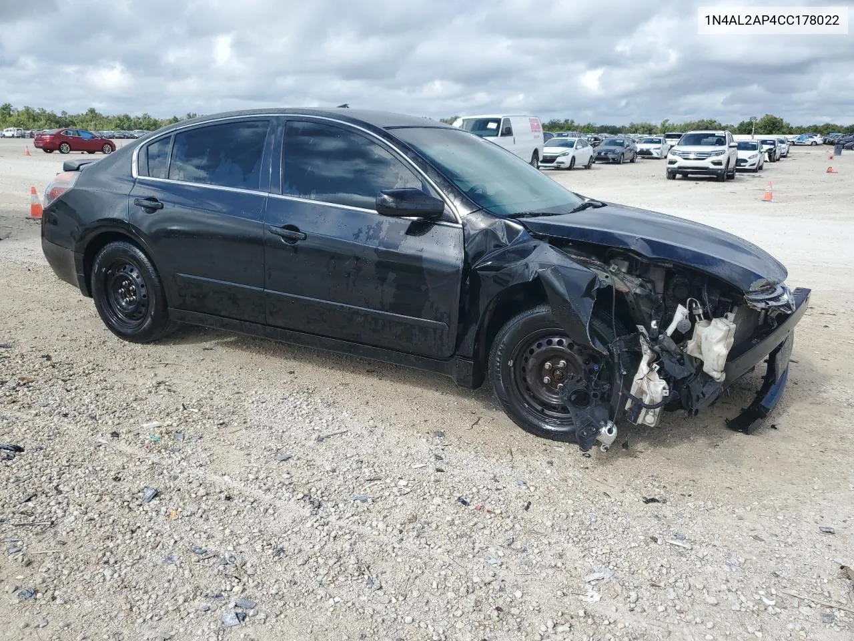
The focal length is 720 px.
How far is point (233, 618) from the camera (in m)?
2.607
